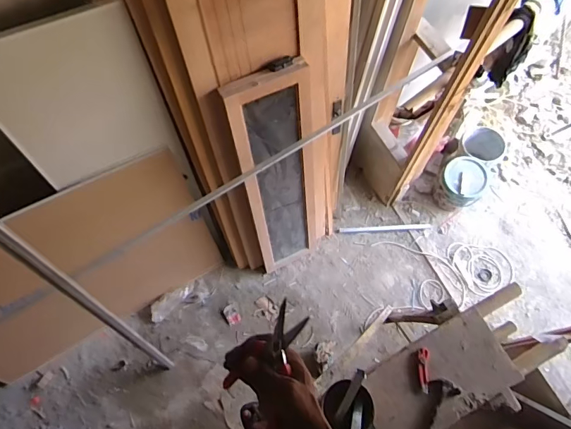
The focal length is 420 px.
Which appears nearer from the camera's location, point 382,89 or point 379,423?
point 379,423

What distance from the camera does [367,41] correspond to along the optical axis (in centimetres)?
214.1

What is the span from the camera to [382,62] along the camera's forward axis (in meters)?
2.296

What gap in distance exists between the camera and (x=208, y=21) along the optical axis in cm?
153.5

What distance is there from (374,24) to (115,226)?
1.731 meters

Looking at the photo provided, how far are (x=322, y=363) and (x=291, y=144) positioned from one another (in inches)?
56.93

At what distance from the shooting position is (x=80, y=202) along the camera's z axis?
6.958ft

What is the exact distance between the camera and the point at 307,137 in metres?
2.082

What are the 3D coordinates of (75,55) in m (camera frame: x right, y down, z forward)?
(-0.801, -0.605, 1.592)

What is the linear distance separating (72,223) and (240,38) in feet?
4.314

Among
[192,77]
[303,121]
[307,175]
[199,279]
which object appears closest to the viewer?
[192,77]

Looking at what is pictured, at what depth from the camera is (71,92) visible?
1706mm

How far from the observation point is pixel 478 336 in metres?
1.522

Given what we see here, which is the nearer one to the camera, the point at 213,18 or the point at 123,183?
the point at 213,18

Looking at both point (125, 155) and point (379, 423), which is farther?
point (125, 155)

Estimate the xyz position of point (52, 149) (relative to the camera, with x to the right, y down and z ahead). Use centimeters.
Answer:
(-102.1, -28.3, 183.2)

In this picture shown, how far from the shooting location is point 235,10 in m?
1.558

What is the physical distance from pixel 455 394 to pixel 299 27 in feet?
4.963

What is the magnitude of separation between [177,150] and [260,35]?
0.720 m

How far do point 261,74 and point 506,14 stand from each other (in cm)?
97.4

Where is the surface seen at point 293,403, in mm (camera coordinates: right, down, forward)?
(10, 235, 519)

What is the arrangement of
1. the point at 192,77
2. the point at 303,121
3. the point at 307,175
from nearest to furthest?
1. the point at 192,77
2. the point at 303,121
3. the point at 307,175

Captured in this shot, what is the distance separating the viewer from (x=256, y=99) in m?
1.813
